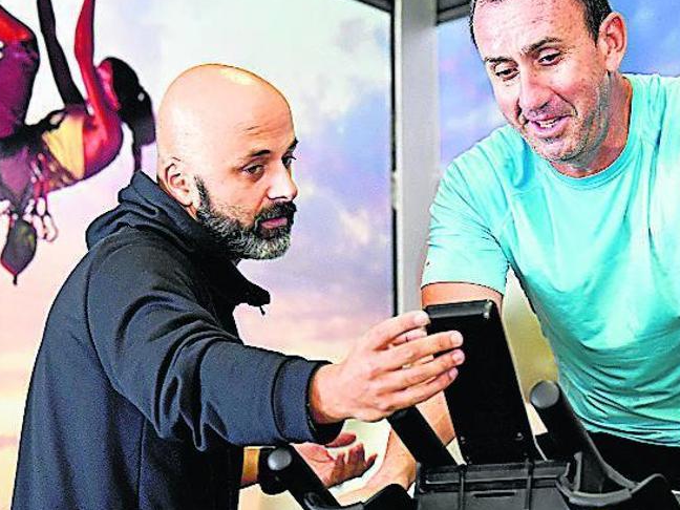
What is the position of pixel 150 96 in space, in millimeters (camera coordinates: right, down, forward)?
(-458, -384, 2878)

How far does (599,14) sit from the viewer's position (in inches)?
85.6

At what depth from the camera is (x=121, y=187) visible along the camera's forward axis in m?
2.80

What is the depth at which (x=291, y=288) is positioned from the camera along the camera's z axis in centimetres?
321

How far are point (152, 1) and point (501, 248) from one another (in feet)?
3.72

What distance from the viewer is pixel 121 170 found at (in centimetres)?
281

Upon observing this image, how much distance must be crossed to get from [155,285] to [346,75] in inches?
79.9

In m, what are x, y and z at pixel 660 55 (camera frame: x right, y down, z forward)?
(0.85, -0.53, 3.14)

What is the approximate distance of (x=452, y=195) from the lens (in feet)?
7.79

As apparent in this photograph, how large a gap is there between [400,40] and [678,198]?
1.64 metres

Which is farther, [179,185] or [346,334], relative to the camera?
[346,334]

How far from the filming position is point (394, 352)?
3.99ft

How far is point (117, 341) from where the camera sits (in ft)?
4.91

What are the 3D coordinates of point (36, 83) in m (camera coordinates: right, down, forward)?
(-0.67, -0.38, 2.64)

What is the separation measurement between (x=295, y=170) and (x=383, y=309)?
0.56 meters

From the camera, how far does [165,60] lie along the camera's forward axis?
292 centimetres

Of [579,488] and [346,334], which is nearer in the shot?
[579,488]

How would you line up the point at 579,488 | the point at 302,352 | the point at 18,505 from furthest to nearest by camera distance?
the point at 302,352, the point at 18,505, the point at 579,488

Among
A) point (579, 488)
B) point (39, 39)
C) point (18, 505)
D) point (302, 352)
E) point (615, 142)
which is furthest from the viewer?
point (302, 352)

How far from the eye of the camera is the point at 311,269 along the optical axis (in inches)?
129

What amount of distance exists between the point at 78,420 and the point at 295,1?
189cm

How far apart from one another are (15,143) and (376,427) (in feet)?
4.43

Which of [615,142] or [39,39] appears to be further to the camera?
[39,39]
